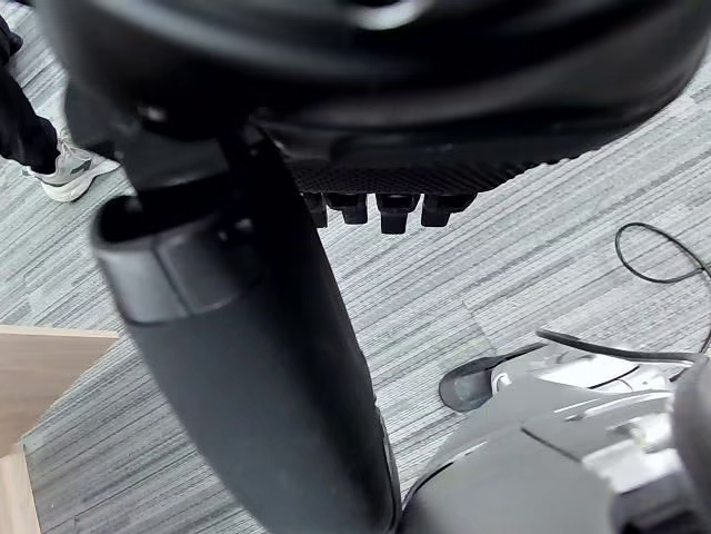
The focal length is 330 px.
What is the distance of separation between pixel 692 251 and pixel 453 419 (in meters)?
0.473

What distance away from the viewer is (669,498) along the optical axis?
0.077 m

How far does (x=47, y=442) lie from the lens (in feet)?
2.619

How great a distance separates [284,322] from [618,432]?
0.135 meters

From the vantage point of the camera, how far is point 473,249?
61.4 cm

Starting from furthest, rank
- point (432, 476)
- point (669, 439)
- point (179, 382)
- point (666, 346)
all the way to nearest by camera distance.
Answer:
1. point (666, 346)
2. point (432, 476)
3. point (669, 439)
4. point (179, 382)

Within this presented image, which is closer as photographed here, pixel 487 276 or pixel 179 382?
pixel 179 382

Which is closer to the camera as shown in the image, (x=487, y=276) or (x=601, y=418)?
(x=601, y=418)

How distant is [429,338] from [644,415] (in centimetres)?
48.9

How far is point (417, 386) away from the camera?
0.606 m

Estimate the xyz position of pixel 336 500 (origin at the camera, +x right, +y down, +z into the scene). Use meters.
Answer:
(-0.005, 0.041, 0.060)

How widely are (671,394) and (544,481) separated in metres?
0.067

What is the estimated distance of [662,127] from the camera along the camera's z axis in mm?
574

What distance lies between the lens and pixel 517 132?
56mm

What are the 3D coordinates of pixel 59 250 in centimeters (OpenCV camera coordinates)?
(-78.5, -4.8, 87.0)

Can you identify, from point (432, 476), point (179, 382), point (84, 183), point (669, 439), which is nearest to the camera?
point (179, 382)

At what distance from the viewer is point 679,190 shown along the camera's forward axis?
0.555 meters

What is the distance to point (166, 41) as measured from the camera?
0.041 metres

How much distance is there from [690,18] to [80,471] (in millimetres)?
1122

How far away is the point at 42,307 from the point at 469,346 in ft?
3.396

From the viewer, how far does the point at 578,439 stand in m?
0.128

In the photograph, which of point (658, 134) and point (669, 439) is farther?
point (658, 134)

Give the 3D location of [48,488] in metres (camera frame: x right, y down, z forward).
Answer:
(-0.750, 0.526, 0.780)
